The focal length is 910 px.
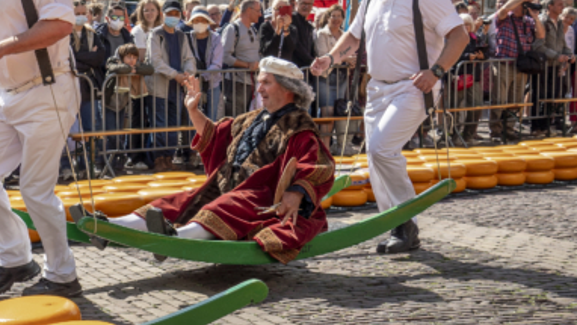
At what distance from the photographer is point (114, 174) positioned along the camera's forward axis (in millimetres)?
10778

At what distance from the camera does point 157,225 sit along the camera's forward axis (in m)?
6.08

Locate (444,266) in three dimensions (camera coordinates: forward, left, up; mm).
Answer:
(6989, -1160, -777)

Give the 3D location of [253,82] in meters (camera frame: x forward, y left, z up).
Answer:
(12.10, 0.47, 1.07)

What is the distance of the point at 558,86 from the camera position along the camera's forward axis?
588 inches

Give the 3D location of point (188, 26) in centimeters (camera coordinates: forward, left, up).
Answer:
(1230, 137, 185)

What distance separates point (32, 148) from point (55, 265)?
2.64 ft

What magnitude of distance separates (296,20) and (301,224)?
245 inches

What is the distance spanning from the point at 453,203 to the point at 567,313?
3796 millimetres

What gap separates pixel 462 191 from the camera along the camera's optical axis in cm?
1015

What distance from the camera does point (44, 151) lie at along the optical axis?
18.2 feet

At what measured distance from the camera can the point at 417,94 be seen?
716cm

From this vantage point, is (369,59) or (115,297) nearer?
(115,297)

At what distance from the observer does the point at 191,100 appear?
6298 millimetres

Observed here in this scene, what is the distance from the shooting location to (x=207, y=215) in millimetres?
6247

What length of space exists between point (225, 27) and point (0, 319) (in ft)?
29.0

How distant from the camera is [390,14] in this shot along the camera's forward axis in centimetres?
721

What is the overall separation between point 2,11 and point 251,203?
2130 mm

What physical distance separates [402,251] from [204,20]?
17.6 feet

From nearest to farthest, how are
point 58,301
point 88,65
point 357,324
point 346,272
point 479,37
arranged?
1. point 58,301
2. point 357,324
3. point 346,272
4. point 88,65
5. point 479,37

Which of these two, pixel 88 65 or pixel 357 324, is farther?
pixel 88 65

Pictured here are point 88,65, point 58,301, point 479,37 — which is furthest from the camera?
point 479,37

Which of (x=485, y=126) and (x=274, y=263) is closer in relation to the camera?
(x=274, y=263)
